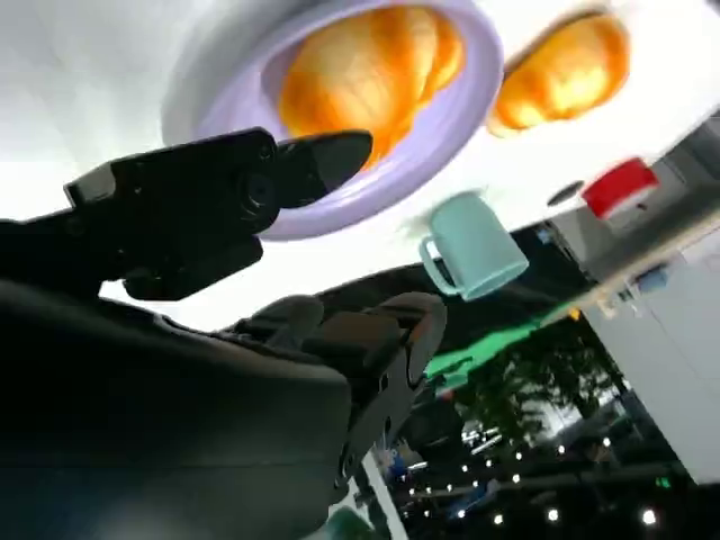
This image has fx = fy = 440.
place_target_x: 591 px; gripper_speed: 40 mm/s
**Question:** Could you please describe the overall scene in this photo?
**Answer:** A black robotic gripper reaches over a white surface holding a light purple dish with a croissant-like pastry in it, and another pastry lies beside the dish. A pale teal mug and a red object are also nearby. The background is a dark indoor space with rows of small bright lights, and the view is tilted.

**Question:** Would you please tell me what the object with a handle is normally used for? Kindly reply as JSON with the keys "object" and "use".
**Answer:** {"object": "mug", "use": "holding drinks such as coffee or tea"}

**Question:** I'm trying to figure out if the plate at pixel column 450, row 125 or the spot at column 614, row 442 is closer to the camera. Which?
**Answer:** The plate at pixel column 450, row 125 is in front.

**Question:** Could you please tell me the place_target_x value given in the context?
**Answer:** 591 px

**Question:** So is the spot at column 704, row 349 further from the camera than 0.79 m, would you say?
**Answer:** yes

